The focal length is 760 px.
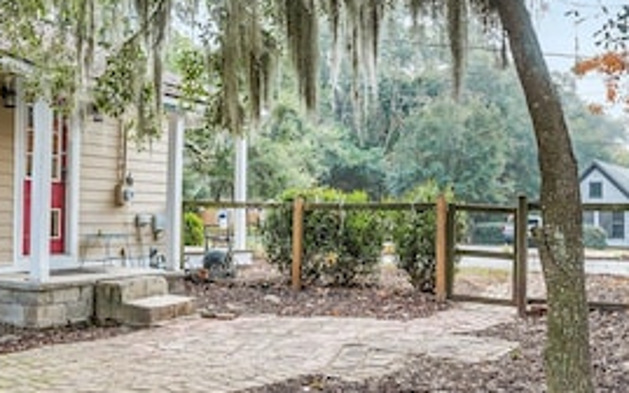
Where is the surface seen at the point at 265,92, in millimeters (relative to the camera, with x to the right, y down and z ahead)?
(-324, -650, 4877)

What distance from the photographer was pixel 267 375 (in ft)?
17.1

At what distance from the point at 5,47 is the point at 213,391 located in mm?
3495

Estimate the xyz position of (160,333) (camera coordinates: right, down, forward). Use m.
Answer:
(-1.48, 1.31, 7.06)

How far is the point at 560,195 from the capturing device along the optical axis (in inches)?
117

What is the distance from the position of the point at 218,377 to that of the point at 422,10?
278 cm

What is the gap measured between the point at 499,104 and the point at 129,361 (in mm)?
31791

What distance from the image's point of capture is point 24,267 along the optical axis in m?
8.23

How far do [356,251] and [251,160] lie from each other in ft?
42.3

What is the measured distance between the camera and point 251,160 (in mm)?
22798

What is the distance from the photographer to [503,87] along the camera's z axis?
126 ft

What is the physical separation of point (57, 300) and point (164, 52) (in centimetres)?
348

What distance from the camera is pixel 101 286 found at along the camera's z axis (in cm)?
769

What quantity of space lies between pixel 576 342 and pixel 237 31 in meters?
2.48

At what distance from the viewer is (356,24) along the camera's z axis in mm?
4070

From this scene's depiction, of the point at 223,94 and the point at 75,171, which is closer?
the point at 223,94

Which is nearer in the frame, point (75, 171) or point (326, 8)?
point (326, 8)

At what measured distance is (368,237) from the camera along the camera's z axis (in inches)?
402

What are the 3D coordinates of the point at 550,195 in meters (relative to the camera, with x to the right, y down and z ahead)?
(0.90, 0.00, 2.99)

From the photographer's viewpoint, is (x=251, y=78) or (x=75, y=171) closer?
(x=251, y=78)

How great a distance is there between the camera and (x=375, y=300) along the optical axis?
30.6 ft
